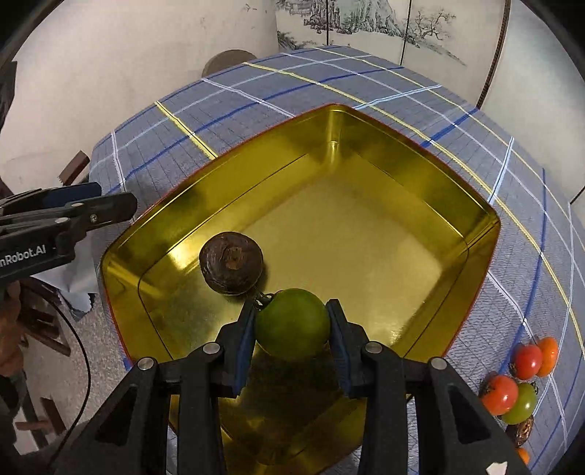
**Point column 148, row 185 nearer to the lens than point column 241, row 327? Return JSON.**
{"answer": false}

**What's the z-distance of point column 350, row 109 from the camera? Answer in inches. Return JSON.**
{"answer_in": 6.5}

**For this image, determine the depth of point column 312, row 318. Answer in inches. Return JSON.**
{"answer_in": 3.8}

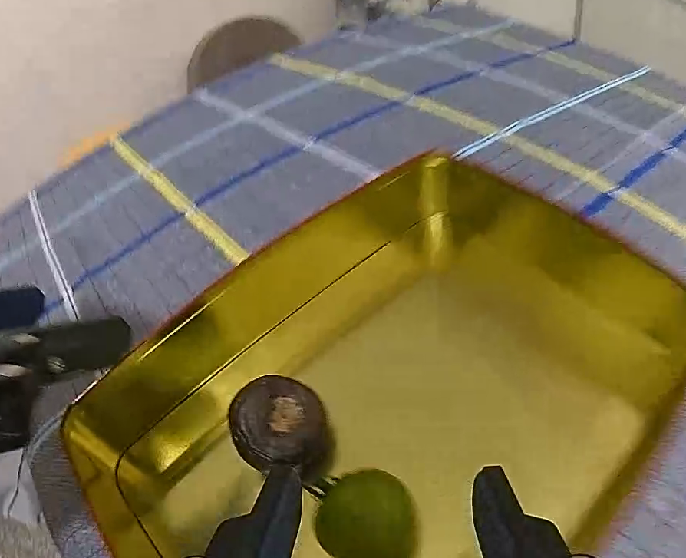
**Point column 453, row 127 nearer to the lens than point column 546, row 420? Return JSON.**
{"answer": false}

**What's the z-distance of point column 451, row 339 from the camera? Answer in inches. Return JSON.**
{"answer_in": 8.7}

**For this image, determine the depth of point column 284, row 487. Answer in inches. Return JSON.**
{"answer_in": 3.9}

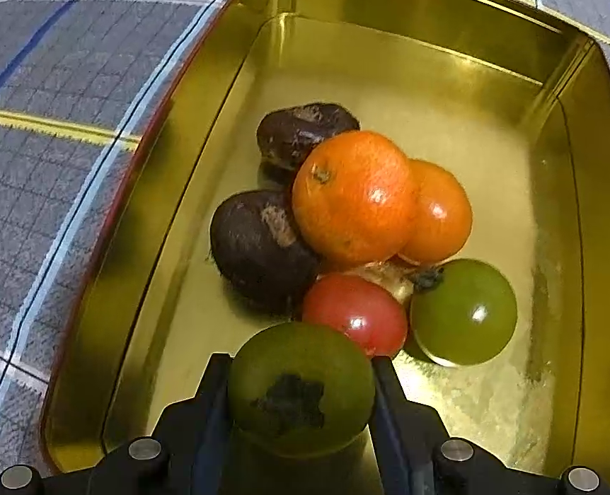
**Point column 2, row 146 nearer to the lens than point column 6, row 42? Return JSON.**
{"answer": true}

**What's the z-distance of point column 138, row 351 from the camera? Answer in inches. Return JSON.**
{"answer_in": 5.6}

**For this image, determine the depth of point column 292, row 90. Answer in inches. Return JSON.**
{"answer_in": 7.7}

